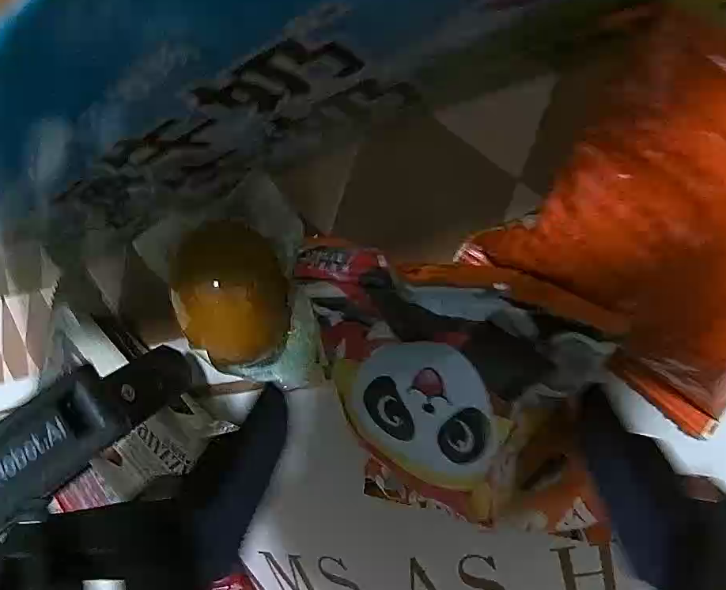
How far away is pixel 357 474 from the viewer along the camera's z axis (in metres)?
0.161

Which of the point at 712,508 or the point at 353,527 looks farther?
the point at 353,527

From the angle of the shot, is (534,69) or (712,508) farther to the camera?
(534,69)

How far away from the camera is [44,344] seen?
0.245 meters

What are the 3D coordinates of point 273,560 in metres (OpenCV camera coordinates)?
(-0.042, 0.113, 0.186)

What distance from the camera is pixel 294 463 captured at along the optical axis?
0.172m

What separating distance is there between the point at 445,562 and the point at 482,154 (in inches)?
5.30

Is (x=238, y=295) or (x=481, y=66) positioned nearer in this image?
(x=481, y=66)

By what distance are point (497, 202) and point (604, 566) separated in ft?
0.399

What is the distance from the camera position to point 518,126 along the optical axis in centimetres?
12.4

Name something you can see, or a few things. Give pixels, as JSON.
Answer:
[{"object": "panda packet", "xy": [434, 421]}]

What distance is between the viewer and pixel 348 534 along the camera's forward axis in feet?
0.547

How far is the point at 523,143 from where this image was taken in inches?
4.87

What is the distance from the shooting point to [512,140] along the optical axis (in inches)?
4.92

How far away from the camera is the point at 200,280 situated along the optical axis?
0.153m

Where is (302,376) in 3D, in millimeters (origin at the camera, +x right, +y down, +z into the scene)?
(-20, 27, 162)

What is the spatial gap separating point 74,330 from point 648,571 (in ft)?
0.720

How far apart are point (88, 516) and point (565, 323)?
0.096 metres
